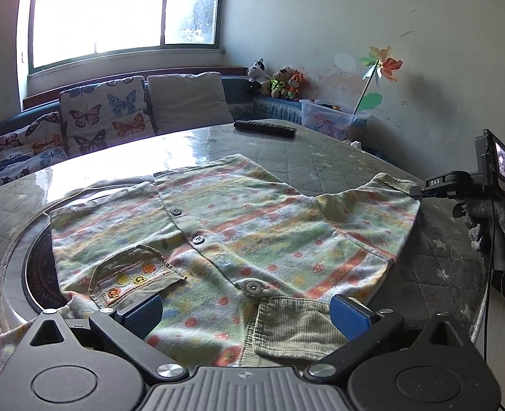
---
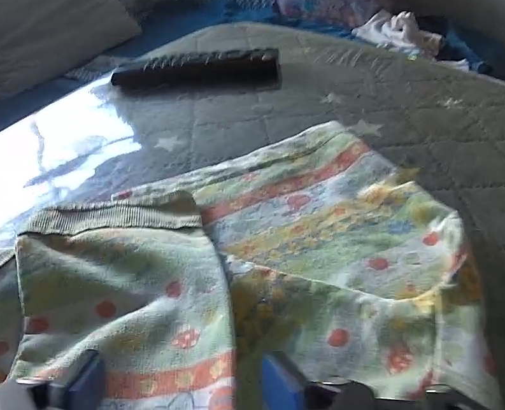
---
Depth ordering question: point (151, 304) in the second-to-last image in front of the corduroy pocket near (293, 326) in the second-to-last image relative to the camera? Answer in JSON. {"estimate": true}
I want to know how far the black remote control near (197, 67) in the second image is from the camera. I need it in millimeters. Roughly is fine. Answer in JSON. {"estimate_mm": 432}
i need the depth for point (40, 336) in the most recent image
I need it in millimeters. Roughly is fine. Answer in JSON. {"estimate_mm": 195}
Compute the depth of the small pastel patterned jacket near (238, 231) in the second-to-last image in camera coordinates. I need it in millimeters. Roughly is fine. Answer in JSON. {"estimate_mm": 290}
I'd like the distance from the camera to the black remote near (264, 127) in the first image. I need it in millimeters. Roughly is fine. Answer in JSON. {"estimate_mm": 665}
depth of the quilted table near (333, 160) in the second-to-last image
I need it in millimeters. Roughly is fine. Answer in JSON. {"estimate_mm": 536}
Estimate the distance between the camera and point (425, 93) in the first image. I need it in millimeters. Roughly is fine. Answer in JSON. {"estimate_mm": 1237}
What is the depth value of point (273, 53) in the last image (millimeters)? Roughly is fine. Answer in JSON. {"estimate_mm": 433}
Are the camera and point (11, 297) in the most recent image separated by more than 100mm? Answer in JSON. {"estimate": true}
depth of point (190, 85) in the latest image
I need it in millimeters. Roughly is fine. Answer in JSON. {"estimate_mm": 431}
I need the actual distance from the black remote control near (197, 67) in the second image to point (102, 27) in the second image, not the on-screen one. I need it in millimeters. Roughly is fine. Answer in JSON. {"estimate_mm": 1373}
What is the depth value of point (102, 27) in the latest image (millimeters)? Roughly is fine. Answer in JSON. {"estimate_mm": 1600}
